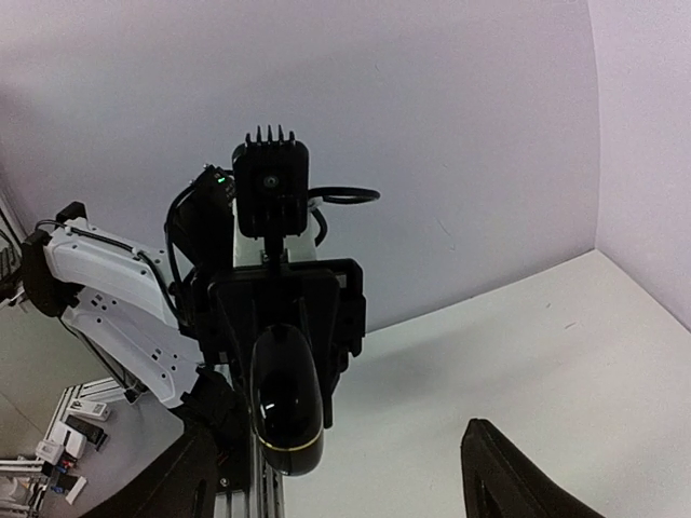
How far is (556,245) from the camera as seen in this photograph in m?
0.671

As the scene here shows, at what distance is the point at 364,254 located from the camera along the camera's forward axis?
0.619m

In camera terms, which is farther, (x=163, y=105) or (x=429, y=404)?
(x=429, y=404)

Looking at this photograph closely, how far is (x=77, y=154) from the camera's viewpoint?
1.512 ft

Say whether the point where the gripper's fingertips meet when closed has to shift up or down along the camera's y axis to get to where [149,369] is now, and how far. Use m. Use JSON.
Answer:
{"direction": "down", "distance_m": 0.089}

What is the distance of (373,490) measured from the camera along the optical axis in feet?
1.407

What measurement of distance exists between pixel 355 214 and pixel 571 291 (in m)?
0.431

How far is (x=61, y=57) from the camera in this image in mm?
381

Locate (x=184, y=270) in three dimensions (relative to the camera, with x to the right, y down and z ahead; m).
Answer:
(-0.136, 0.009, 0.310)

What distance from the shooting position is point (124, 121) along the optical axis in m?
0.451

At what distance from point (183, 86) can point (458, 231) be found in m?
0.496

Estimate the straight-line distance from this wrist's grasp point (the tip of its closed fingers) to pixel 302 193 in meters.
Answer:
0.117

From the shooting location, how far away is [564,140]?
55.8cm

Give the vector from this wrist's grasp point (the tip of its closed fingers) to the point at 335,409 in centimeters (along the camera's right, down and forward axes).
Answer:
(-0.4, 18.7, 46.7)

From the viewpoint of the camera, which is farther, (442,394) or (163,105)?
(442,394)

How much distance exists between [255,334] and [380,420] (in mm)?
418

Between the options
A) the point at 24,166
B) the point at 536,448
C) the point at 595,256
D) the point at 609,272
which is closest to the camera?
the point at 536,448

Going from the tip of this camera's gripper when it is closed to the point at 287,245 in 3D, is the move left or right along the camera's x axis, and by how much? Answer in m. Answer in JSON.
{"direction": "left", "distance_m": 0.029}

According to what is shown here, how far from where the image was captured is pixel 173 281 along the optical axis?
31.9cm

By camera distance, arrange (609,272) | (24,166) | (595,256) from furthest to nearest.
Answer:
(595,256), (609,272), (24,166)

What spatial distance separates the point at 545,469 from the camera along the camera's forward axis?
370 millimetres

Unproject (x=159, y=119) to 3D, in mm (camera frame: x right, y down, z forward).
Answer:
(-253, -199, 460)

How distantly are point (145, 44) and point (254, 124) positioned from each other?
7.84 inches

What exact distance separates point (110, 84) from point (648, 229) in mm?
908

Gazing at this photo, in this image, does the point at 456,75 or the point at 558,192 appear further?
the point at 558,192

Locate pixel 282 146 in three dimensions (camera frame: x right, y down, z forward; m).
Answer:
(-0.025, -0.051, 0.159)

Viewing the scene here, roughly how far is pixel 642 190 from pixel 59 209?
100.3 cm
